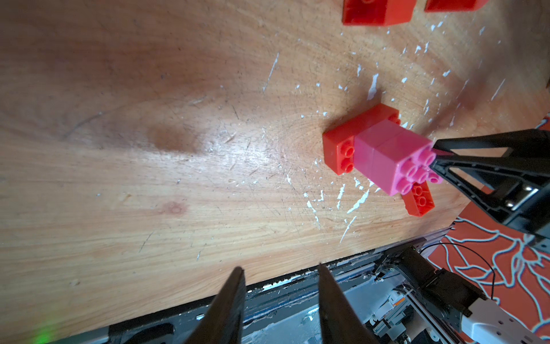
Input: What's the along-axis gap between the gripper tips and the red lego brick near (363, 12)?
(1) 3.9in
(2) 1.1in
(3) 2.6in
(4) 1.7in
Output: 3
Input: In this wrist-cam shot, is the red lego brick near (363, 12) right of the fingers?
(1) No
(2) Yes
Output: 2
